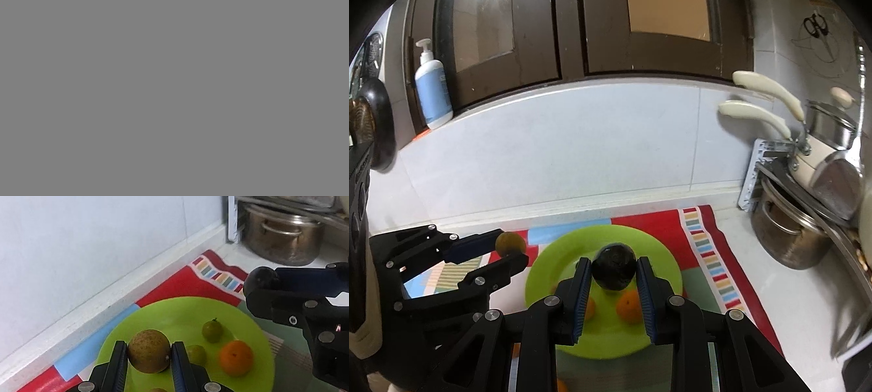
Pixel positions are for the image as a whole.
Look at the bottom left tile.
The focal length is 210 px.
> Teleop here, how wide is the small green fruit at (x=212, y=331) so I can set the jaws in centimetres?
2.8
> Measure the patterned mat at (x=206, y=280) to the brown speckled round fruit at (x=149, y=350), straight line. Measure in centimetres.
28.5
